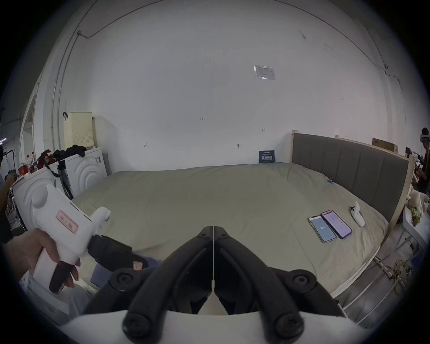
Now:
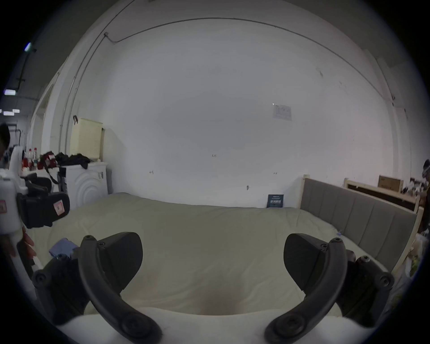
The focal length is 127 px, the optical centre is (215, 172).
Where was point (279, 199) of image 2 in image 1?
[271, 155]
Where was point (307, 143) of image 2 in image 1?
[292, 101]
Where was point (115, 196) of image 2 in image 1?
[114, 176]
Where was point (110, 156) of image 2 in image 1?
[104, 140]
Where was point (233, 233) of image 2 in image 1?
[227, 183]
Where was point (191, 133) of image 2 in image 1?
[178, 101]
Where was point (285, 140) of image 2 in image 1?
[270, 98]
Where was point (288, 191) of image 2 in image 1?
[278, 147]
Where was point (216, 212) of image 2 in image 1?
[210, 170]
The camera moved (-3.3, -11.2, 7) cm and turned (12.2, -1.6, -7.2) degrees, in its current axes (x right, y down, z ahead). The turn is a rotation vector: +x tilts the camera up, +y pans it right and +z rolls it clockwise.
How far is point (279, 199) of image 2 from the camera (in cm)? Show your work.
In image 1: (271, 155)
Lens distortion: too large to triangulate
Estimated depth ~ 118.2 cm
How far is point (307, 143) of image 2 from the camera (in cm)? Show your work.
In image 1: (292, 101)
Lens distortion: too large to triangulate
Estimated depth ~ 111.1 cm
